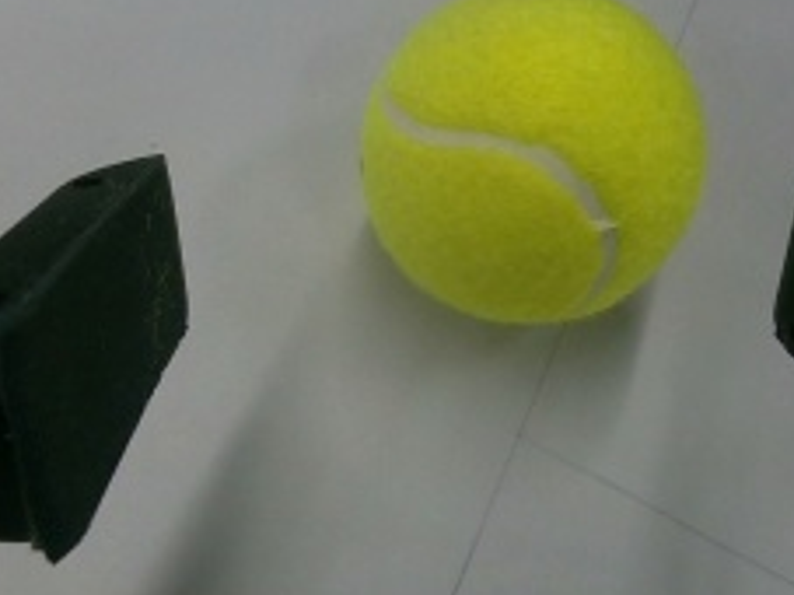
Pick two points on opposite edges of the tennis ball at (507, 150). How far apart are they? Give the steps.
Physical size ≈ 6.2 cm
Edges: (362, 150), (704, 150)
Size in pixels = 704 - 362 = 342 px
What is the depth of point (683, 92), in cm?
13.4
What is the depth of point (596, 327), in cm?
17.7
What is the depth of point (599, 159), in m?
0.122
